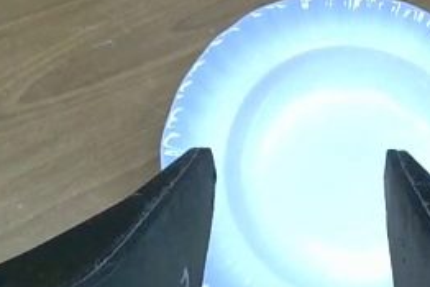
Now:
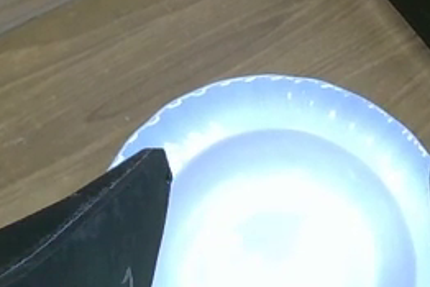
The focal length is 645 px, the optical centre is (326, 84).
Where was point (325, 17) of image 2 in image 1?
out of view
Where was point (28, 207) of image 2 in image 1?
[114, 104]
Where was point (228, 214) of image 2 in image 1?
[307, 124]
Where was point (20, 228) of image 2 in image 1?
on the gripper
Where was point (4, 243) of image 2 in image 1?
on the gripper
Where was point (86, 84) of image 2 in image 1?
out of view
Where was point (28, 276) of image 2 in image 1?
on the gripper
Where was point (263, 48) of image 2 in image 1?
out of view
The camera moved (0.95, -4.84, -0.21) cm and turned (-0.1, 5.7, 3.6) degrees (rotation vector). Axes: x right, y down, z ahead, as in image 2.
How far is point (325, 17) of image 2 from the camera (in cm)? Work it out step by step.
Same point in image 1: out of view, so can't triangulate
Depth ≈ 46.1 cm
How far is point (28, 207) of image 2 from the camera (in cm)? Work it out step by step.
Same point in image 1: (114, 104)
Lens distortion: small
Without the rotation = (114, 104) rotated by (0.1, -5.7, -3.6) degrees = (42, 119)
Parallax in y = 119 − 207 = -88 px
Pixels from centre = 119 − 84 = 35 px
Depth = (focal length × move down − pixels from centre × move ahead) ÷ parallax = (645 × (-4.84) − 35 × (-0.21)) ÷ (-88) = (-3121.8 − (-7.35)) ÷ (-88) = -3114.45 ÷ (-88) = 35.4 cm
